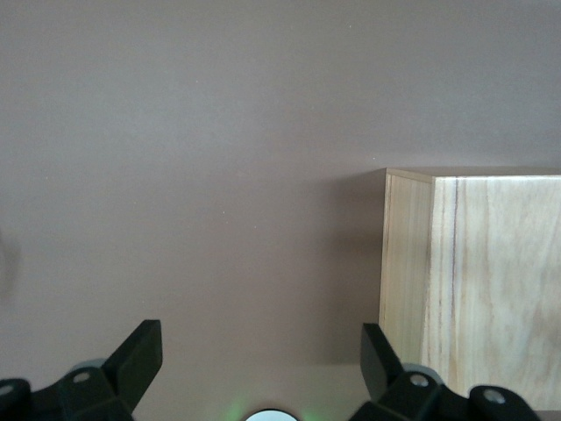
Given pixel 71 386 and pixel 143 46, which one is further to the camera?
pixel 143 46

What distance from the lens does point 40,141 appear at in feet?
2.060

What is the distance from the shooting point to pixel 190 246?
0.665 metres

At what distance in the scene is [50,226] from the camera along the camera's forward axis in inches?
25.86

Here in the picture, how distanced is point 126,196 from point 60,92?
0.711 feet

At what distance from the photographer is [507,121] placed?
0.622 m

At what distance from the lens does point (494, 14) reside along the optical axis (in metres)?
0.590

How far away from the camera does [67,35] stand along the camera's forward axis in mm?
595

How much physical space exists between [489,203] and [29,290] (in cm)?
83.4

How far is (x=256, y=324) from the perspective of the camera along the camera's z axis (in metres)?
0.693

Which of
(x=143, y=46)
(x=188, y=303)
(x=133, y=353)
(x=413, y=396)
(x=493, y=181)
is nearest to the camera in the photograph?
(x=413, y=396)

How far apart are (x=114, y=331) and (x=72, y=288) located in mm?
120

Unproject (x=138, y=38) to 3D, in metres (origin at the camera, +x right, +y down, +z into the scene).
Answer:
(-0.257, -0.311, 0.596)

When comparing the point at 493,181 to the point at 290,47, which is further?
the point at 290,47

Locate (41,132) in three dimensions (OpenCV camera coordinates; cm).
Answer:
(-44.8, -15.3, 62.5)

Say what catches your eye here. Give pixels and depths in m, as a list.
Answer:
- box [473,289]: 0.458 m

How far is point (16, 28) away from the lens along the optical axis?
59.3cm

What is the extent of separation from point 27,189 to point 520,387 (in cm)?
89.6
